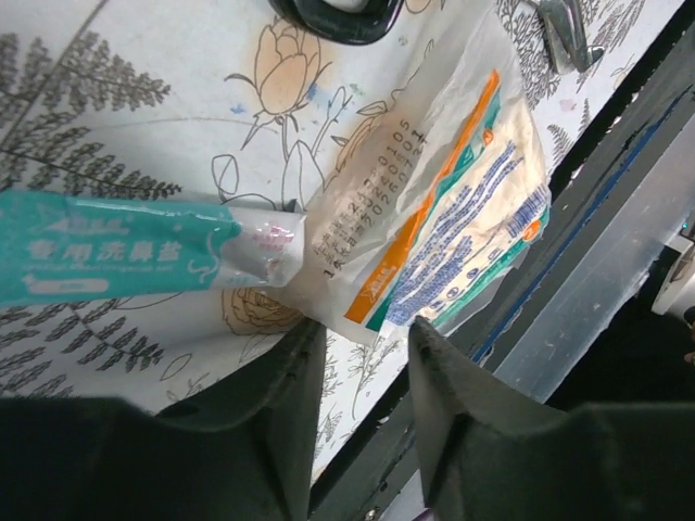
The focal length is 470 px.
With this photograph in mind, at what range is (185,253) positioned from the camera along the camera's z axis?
95 mm

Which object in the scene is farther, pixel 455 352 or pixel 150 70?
pixel 455 352

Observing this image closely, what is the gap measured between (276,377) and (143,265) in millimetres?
33

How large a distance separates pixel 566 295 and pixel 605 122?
0.581ft

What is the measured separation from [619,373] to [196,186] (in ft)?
2.812

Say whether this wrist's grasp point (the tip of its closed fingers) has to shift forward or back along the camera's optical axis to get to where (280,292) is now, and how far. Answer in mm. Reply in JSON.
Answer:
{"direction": "back", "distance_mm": 18}

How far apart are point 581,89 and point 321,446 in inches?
7.53

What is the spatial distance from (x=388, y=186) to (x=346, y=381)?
0.320 ft

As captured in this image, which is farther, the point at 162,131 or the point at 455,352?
the point at 455,352

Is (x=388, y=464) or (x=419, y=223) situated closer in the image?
(x=419, y=223)

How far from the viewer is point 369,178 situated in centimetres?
12.4

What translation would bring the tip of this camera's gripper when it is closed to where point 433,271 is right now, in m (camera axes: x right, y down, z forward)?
(0.026, -0.016, 0.021)

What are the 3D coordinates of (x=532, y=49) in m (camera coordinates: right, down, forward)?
(0.061, -0.069, 0.149)

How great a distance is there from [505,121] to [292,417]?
4.25 inches

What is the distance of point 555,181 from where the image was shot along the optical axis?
0.231 metres

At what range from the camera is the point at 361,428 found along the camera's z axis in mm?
240

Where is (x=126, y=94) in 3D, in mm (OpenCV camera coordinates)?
(-36, -27, 78)

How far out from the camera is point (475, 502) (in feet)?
0.201

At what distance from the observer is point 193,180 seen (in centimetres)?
9.5

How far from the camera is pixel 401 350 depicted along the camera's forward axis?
0.212 meters

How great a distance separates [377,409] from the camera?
240mm

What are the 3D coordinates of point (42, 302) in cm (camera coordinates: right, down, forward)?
(-5.3, 0.7, 8.3)

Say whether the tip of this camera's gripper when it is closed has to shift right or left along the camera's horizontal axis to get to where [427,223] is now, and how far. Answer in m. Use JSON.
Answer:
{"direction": "right", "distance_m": 0.020}

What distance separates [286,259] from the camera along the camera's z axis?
0.381ft

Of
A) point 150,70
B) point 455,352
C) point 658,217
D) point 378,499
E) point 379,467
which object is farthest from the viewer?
point 658,217

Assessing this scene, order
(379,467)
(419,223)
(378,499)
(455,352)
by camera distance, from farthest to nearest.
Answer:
(378,499), (379,467), (419,223), (455,352)

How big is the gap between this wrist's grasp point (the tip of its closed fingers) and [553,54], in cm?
11.2
